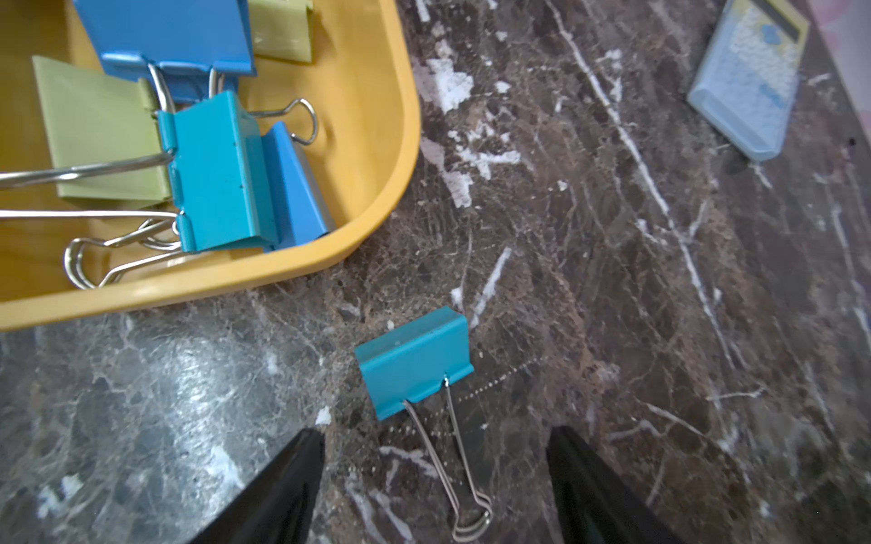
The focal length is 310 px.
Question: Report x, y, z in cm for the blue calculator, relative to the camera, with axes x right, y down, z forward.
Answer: (23.9, -12.8, 23.4)

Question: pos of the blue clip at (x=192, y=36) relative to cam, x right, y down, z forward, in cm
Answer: (-9.4, -8.6, 11.9)

